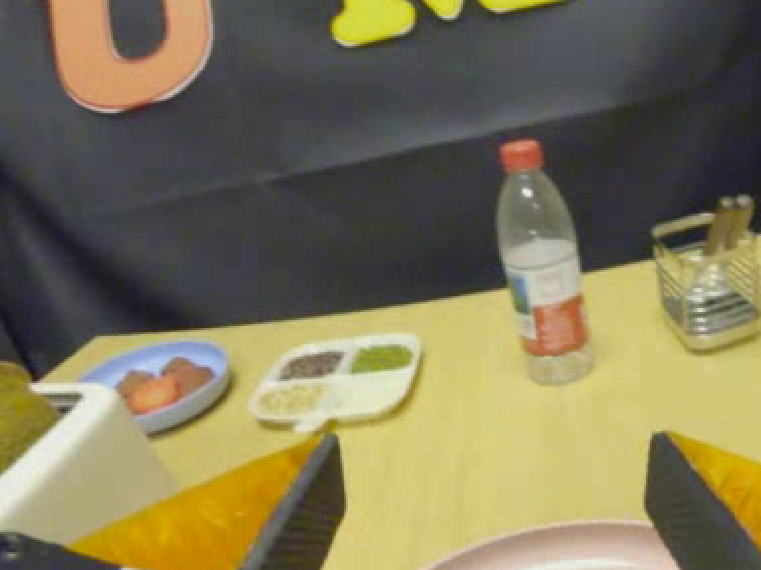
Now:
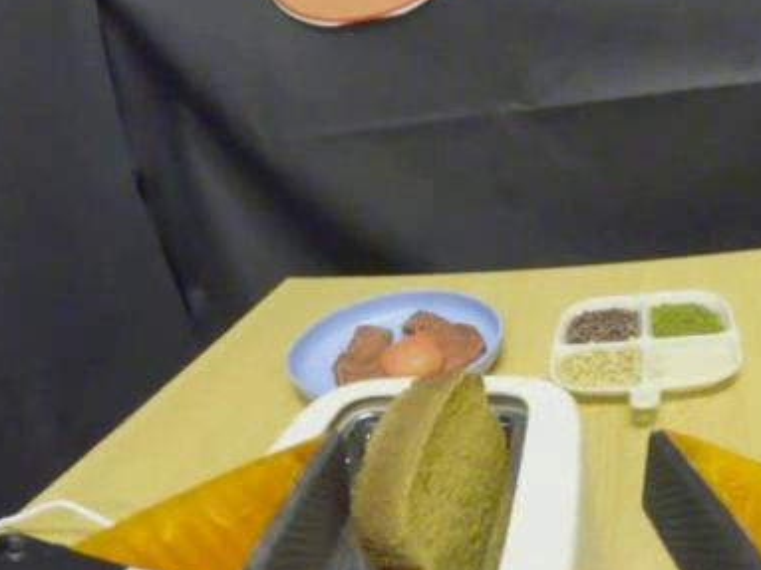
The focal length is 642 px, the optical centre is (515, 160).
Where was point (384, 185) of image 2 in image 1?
[165, 250]
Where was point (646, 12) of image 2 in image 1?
[381, 78]
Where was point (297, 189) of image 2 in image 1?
[98, 259]
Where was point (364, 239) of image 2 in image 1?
[156, 300]
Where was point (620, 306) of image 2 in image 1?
[334, 349]
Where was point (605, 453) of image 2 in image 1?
hidden
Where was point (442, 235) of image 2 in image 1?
[219, 292]
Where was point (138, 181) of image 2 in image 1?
out of view
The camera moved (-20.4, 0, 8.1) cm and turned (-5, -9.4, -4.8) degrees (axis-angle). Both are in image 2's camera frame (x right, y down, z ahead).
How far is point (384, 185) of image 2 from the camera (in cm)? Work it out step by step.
In image 1: (165, 250)
Lens distortion: too large to triangulate
Depth by eye ≈ 83.4 cm
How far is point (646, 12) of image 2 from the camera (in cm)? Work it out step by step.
In image 1: (381, 78)
Lens distortion: too large to triangulate
Depth by eye ≈ 77.0 cm
